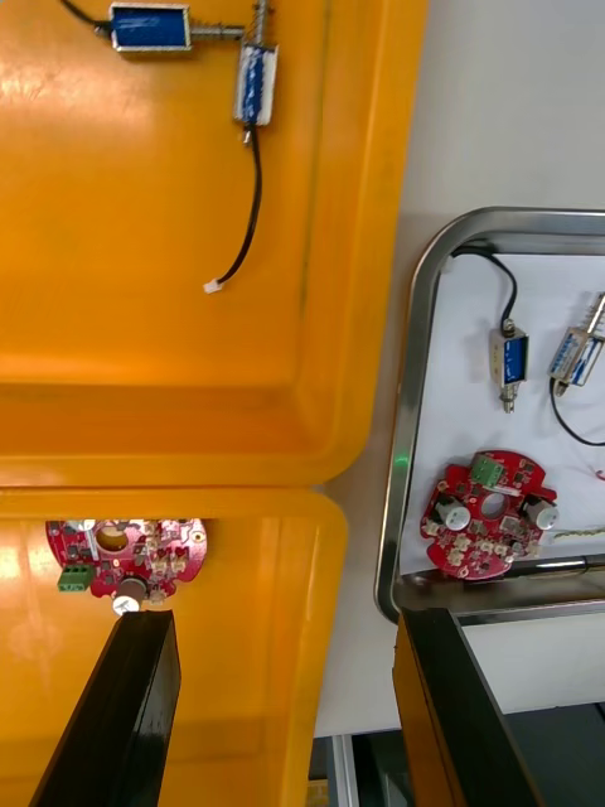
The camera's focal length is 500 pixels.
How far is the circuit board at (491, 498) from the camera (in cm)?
33.8
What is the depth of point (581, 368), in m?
0.28
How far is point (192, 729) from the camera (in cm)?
36.3
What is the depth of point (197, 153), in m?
0.22
